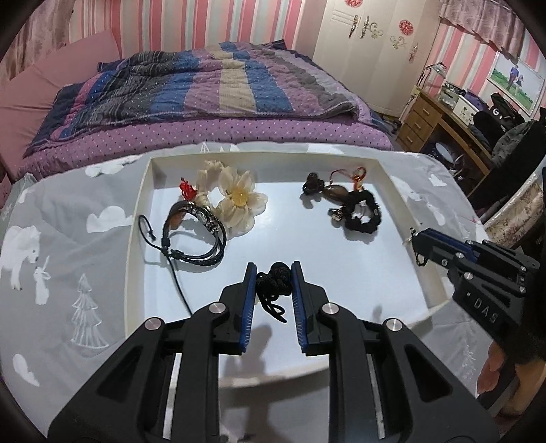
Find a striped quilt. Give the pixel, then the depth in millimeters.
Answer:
(212, 85), 910 millimeters

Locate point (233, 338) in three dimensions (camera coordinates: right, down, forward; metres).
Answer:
(-0.013, 0.041, 0.062)

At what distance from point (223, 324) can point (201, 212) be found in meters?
0.153

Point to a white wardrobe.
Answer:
(372, 44)

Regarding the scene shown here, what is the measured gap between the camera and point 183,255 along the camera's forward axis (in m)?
0.184

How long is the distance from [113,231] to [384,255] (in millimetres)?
325

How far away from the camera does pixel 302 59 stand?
1604 millimetres

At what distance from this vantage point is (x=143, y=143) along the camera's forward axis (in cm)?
70.5

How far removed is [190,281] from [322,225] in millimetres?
159

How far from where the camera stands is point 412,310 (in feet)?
0.642

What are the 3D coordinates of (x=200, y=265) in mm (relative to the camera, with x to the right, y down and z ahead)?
(-68, 46, 188)

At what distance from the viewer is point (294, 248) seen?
22.1cm

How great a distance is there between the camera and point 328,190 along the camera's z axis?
267mm

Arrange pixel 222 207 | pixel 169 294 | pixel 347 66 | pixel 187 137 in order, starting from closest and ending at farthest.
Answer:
pixel 169 294 → pixel 222 207 → pixel 187 137 → pixel 347 66

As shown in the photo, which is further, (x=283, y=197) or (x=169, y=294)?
(x=283, y=197)

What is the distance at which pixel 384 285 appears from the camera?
21.1 cm

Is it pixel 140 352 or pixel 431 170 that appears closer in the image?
pixel 140 352

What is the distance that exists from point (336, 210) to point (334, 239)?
1.48 inches

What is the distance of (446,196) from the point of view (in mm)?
346
